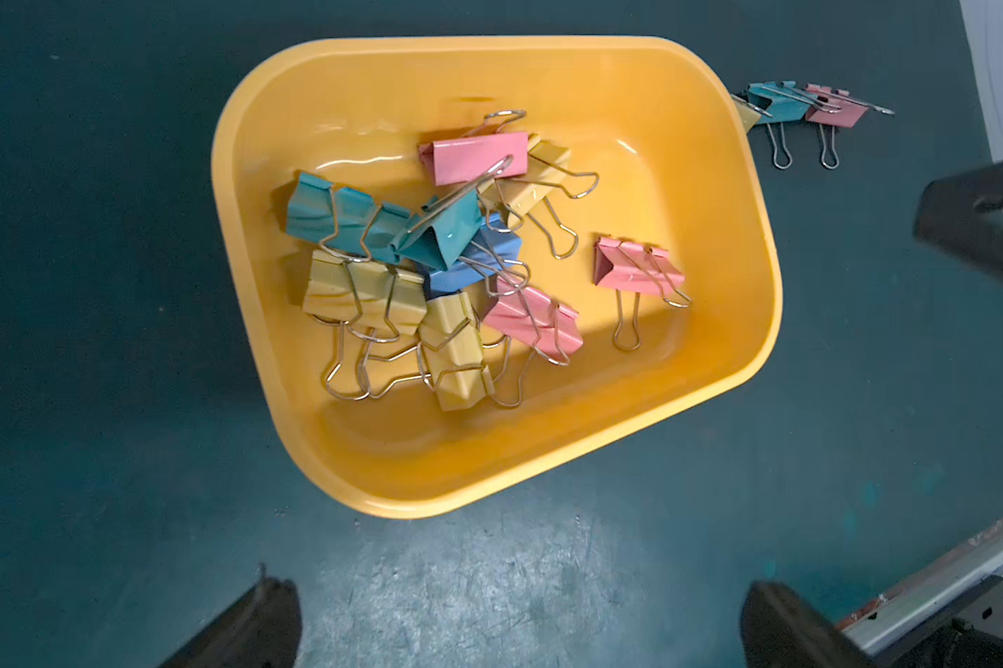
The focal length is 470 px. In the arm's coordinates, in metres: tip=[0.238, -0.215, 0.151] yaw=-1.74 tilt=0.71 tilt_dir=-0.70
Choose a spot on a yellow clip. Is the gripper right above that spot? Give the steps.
Yellow clip: at (451, 342)
Spot straight below the gripper: (405, 495)
Error right in the image ≈ 0.016 m
Error up in the image ≈ 0.068 m
Image right, in the arm's axes = (cos(yaw), sin(yaw)) = (cos(-1.74), sin(-1.74)) = (-0.168, -0.986)
Image up, in the arm's axes = (-sin(yaw), cos(yaw)) = (0.986, -0.168)
Move = error right · image right + error up · image up = 0.016 · (-0.168, -0.986) + 0.068 · (0.986, -0.168) = (0.064, -0.027) m
Target = tip + move = (0.238, -0.215) + (0.064, -0.027) = (0.302, -0.242) m
Distance to move = √(0.064² + (-0.027)²) = 0.069 m
Lined up (within 0.02 m)? 0.069 ≥ 0.02, so no
